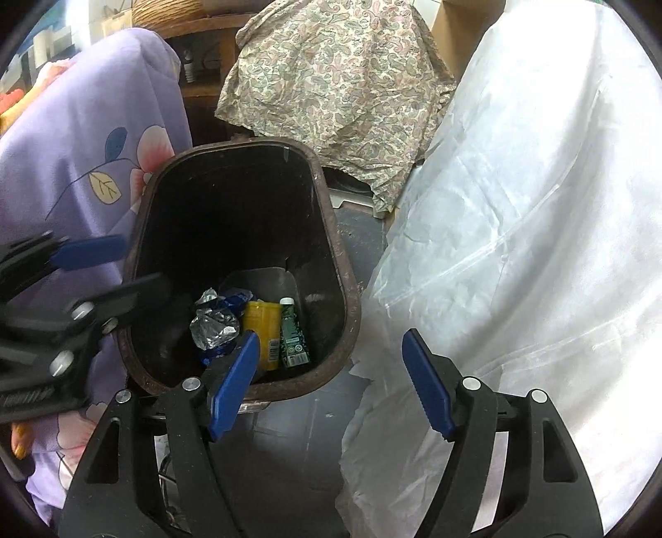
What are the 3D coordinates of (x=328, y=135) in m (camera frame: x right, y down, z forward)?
(-0.007, -0.351, 0.614)

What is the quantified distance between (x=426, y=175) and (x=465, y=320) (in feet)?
0.960

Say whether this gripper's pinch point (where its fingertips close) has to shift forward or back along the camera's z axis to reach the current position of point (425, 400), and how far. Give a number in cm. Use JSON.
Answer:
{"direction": "back", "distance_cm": 5.0}

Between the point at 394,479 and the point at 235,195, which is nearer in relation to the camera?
the point at 394,479

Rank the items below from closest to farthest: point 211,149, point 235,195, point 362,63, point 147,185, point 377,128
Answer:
1. point 147,185
2. point 211,149
3. point 235,195
4. point 362,63
5. point 377,128

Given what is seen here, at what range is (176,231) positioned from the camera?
0.981ft

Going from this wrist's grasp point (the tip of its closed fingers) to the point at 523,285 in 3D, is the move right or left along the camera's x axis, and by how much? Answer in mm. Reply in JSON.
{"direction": "right", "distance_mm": 186}

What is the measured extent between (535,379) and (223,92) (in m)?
0.824

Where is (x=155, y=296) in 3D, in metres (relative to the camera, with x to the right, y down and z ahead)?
(-0.083, 0.014, 0.099)

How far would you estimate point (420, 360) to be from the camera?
89 mm

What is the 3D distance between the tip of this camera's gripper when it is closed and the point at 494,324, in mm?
203

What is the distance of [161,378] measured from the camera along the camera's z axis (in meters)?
0.166

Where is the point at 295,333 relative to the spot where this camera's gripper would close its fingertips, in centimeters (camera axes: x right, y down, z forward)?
(-6.3, 7.9, 30.2)

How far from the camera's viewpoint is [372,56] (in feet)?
1.442

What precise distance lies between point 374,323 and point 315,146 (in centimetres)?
49.2

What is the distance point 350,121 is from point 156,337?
2.058 ft

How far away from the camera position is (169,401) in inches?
2.38

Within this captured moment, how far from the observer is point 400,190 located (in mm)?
748

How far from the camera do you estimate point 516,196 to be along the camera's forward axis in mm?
216

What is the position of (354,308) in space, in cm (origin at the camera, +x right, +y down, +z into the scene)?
(1.8, 3.2, 19.5)

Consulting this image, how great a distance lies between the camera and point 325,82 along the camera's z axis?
51.1 centimetres

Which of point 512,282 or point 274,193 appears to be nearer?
point 512,282

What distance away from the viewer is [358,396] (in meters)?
0.573

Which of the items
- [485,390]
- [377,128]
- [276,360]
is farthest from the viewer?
[377,128]

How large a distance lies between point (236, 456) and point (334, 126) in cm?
85.2

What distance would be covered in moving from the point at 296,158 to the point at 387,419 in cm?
42.0
